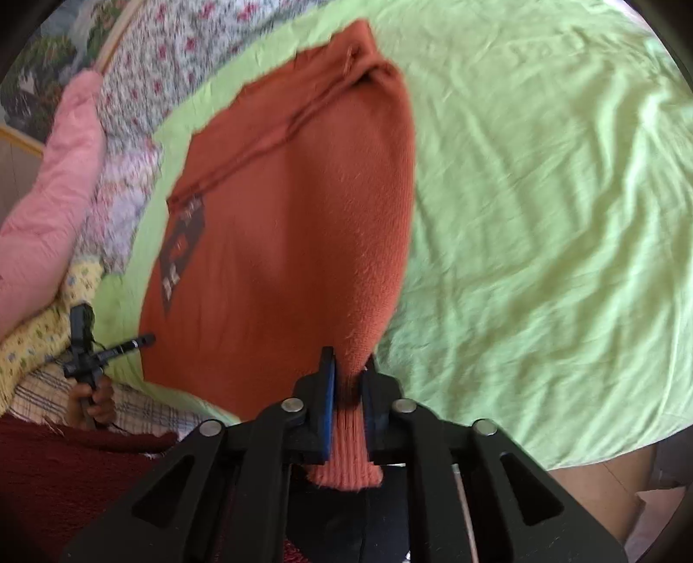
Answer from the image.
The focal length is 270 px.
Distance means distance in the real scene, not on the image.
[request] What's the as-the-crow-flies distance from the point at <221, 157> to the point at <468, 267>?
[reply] 39.3 cm.
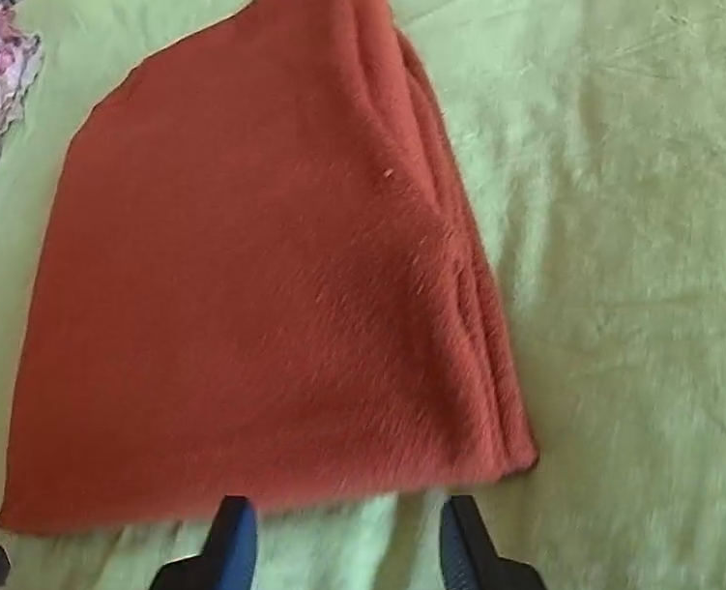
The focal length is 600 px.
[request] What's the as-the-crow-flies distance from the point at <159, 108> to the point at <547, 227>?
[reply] 23.2 cm.
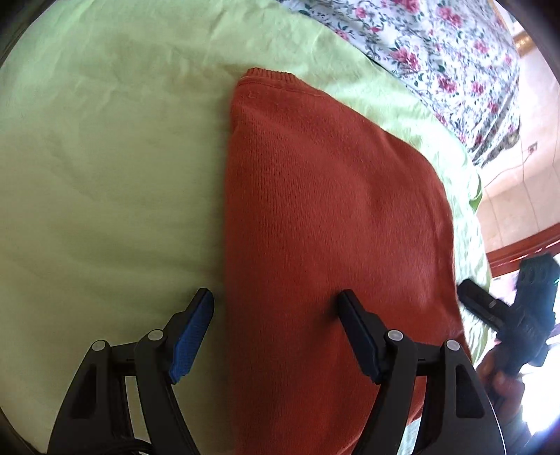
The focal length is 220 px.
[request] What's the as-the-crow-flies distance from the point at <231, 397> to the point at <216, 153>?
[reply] 14.1 cm.
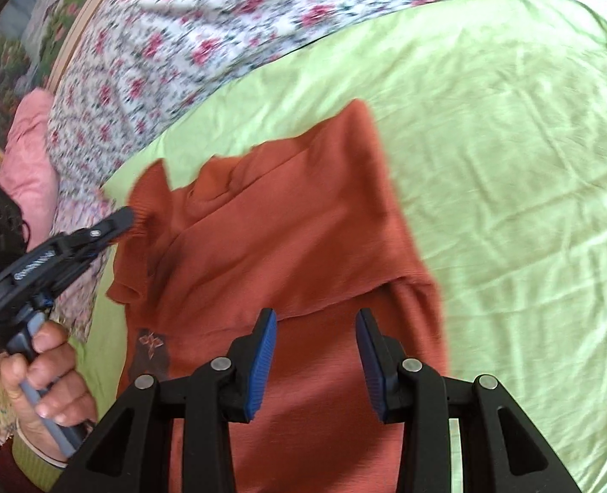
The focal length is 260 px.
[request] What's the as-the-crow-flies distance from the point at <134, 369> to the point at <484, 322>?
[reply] 46.0 cm.
